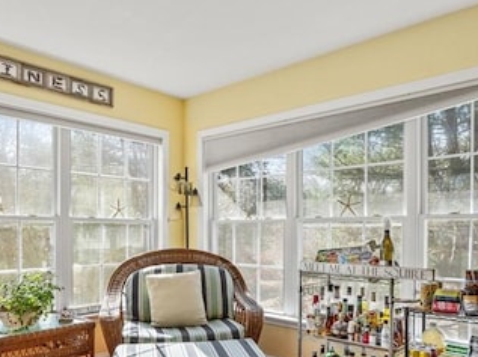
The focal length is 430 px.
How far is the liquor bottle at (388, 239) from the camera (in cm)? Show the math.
Edge pixels: (387, 218), (387, 265)
Physical size ≈ 28.1 cm
Size in pixels = 265 - 218 = 47 px
Depth = focal length × physical size / size in pixels = 430 × 28.1 / 47 = 257.1 cm
